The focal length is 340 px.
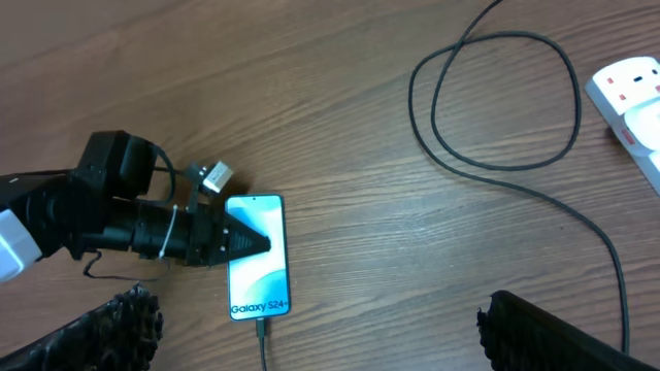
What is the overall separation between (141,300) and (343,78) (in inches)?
17.40

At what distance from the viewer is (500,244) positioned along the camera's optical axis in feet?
1.264

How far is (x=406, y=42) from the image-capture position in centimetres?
46.6

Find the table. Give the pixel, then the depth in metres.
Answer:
(494, 103), 0.418 metres

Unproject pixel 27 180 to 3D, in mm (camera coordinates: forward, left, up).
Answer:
(290, 262, 3)

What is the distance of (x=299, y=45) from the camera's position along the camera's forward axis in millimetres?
513

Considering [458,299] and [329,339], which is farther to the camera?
[329,339]

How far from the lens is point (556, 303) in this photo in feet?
1.180

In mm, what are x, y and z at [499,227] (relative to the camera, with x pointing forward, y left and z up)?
(389, -202, -50)

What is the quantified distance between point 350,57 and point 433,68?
0.392 feet

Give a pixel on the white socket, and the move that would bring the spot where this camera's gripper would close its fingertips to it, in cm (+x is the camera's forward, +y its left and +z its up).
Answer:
[629,88], offset (26.4, -32.8, 13.9)

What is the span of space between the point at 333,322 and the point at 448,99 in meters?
0.321

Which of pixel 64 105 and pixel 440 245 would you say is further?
pixel 64 105

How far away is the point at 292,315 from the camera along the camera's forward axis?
433mm

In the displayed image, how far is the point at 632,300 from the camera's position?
342 millimetres

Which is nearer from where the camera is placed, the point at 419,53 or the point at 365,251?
the point at 365,251

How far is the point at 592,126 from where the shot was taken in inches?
15.10

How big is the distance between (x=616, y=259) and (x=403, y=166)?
0.245m

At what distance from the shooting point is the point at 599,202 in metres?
0.367
